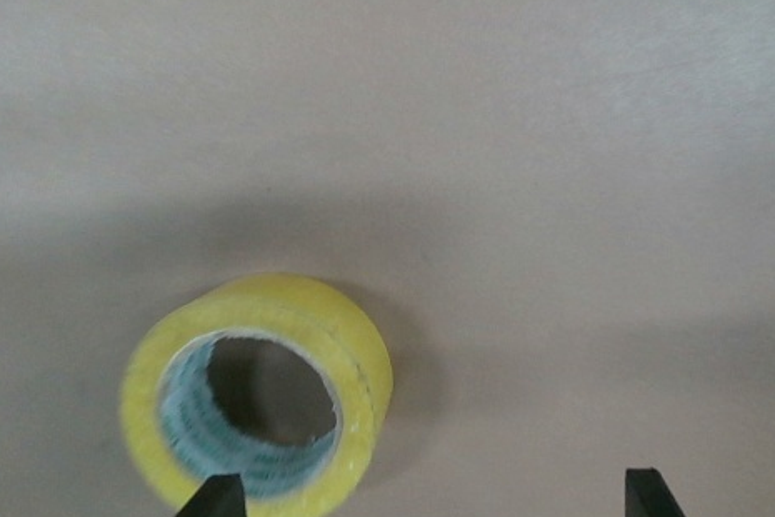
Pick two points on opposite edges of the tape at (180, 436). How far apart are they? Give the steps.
Real size ~ 10.9 cm
Edge pixels: (133, 355), (375, 437)
Apparent size = sqrt((375 - 133)**2 + (437 - 355)**2) = 256 px
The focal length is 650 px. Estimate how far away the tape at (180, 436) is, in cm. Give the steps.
Distance from the camera = focal length * real size / apparent size = 650 * 10.9 / 256 = 27.7 cm
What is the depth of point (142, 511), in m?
0.334
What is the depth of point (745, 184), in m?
0.302
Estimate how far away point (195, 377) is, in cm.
31.0
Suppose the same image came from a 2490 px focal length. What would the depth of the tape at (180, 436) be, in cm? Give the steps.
Distance from the camera = focal length * real size / apparent size = 2490 * 10.9 / 256 = 106.0 cm
